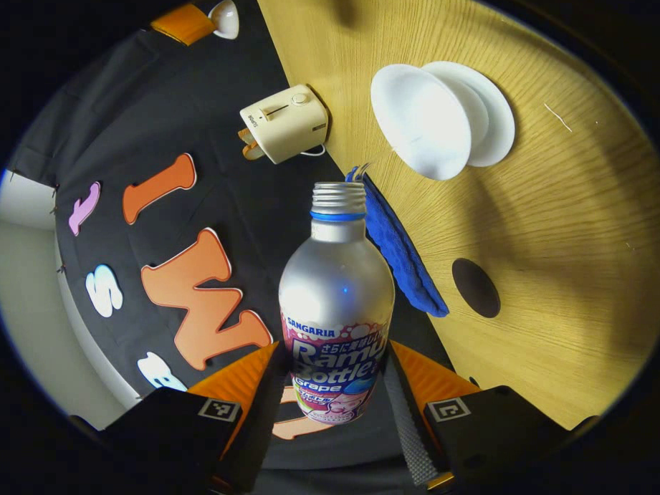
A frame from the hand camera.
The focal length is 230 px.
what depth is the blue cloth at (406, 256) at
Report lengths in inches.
The blue cloth at (406, 256) sits about 15.8 inches away.
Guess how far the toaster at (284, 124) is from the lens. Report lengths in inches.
It's about 14.9 inches away.
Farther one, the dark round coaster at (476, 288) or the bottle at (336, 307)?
The dark round coaster lies farther out.
